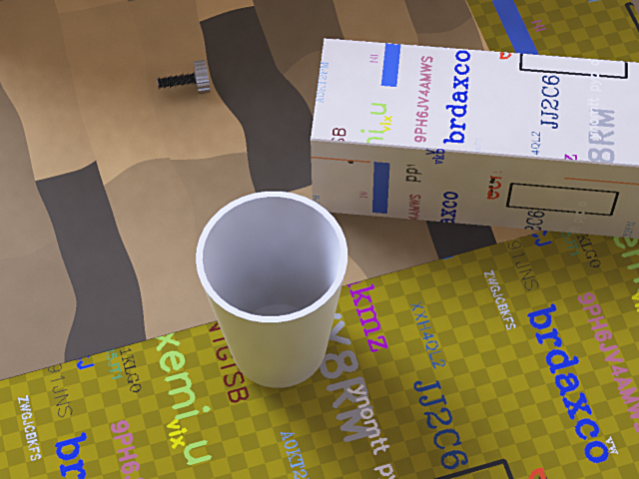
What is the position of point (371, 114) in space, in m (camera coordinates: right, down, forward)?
(0.027, -0.065, 0.768)

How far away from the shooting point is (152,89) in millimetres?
865

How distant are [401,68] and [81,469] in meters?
0.266

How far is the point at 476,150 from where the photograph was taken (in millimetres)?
756

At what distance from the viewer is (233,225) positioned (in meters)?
0.721

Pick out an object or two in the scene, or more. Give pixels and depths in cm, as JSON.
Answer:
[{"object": "bolt", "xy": [190, 78], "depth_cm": 85.5}]

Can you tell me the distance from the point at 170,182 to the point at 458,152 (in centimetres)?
17.3

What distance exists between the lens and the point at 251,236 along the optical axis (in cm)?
73.6

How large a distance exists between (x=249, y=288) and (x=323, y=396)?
0.068 meters

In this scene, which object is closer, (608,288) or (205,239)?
(205,239)

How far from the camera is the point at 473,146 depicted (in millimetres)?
757

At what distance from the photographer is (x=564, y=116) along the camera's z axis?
766 millimetres

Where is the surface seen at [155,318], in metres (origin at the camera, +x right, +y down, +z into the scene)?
(-0.088, 0.042, 0.788)

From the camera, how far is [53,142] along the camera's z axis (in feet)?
2.779

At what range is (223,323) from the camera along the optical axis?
2.334ft

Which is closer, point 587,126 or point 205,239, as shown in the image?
point 205,239

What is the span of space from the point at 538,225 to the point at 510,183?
0.143 feet
